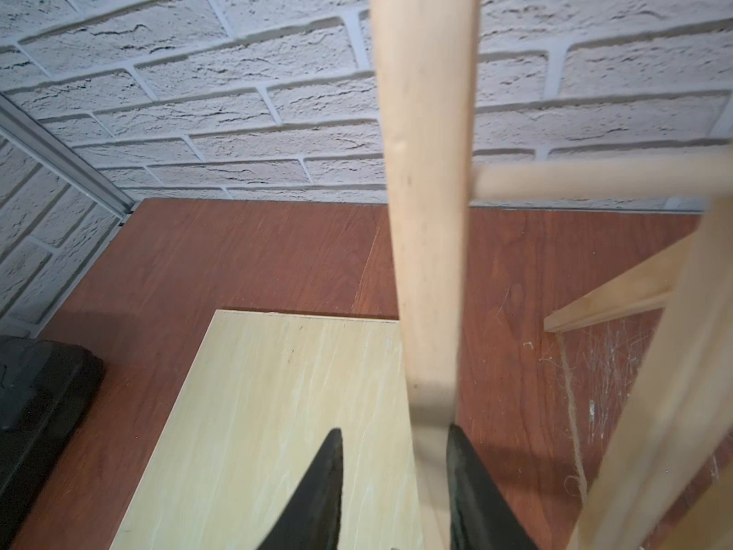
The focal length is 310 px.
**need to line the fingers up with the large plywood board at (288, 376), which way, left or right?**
The large plywood board at (288, 376)? left.

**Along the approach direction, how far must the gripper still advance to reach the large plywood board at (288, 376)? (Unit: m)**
0.188 m ahead.

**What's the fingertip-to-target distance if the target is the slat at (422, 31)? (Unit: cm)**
About 9.7 cm straight-line.

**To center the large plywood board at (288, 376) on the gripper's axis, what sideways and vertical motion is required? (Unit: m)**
Move the gripper 0.121 m to the left and 0.157 m down.

